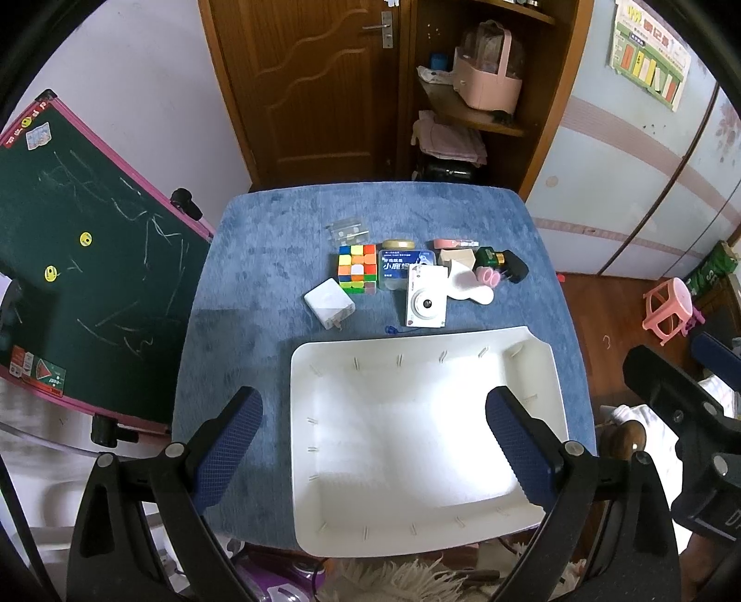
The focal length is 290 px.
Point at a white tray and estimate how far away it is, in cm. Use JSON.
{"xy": [397, 458], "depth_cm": 31.4}
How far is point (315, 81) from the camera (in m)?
0.924
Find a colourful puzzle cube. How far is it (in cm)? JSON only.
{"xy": [356, 266], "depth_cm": 38.3}
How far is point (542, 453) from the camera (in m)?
0.065
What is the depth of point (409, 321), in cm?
38.0
